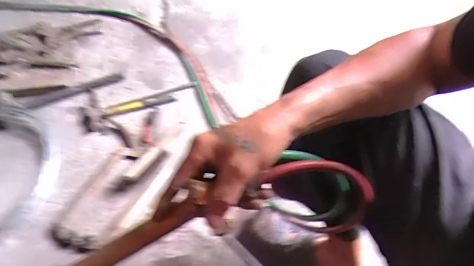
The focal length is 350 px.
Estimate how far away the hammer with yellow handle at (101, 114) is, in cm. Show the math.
Edge pixels: (89, 96), (175, 100)
Physical span ≈ 25.7 cm
Span in pixels = √((175 − 89)² + (100 − 96)²) = 86 px
Depth = focal length × physical span ÷ span in pixels = 350 × 25.7 ÷ 86 = 104.6 cm
